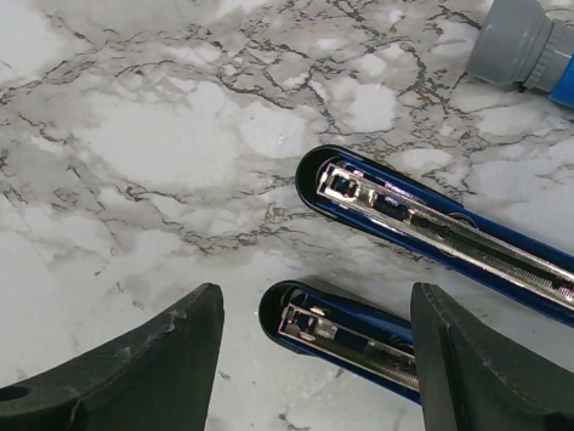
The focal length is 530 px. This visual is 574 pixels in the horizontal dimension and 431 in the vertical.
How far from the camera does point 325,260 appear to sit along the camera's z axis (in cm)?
23.3

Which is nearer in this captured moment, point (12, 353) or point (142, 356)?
point (142, 356)

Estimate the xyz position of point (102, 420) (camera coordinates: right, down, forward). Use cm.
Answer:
(-2.5, 2.8, 7.5)

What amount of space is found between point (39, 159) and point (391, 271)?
181mm

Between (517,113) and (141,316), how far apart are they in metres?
0.195

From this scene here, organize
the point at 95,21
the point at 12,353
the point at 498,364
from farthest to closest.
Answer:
1. the point at 12,353
2. the point at 95,21
3. the point at 498,364

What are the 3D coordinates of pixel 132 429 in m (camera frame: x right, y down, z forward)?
(-0.024, 0.034, 0.085)

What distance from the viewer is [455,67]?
214 millimetres

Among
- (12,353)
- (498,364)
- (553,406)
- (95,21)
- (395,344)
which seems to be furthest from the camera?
(12,353)

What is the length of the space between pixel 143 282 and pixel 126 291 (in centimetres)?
1.0

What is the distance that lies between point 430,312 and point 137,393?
65 millimetres

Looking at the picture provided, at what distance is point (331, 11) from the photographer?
228 millimetres

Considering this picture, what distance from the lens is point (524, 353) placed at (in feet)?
0.285

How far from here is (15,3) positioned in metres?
0.273

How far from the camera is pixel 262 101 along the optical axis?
0.239 metres

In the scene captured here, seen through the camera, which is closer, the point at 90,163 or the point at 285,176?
the point at 285,176

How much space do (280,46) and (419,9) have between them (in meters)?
0.062

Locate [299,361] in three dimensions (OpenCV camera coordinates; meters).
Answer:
(0.006, 0.066, 0.239)

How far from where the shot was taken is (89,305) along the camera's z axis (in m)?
0.269

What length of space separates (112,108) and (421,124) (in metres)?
0.146

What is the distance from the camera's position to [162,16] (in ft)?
0.823

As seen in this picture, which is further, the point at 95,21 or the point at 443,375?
the point at 95,21

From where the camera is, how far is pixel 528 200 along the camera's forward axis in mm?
208
